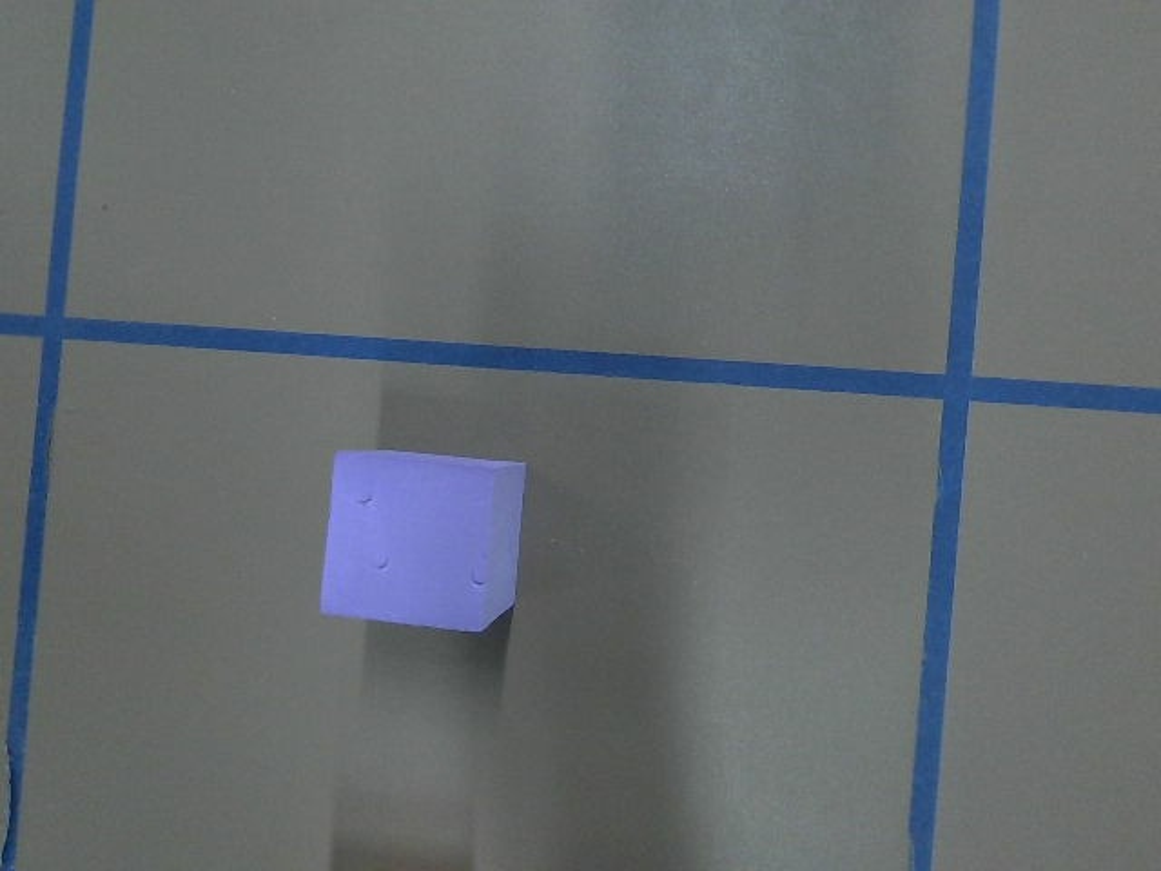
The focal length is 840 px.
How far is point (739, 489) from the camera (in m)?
0.346
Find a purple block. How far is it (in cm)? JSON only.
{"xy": [419, 541], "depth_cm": 30.2}
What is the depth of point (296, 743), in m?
0.369
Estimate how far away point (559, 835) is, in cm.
35.3
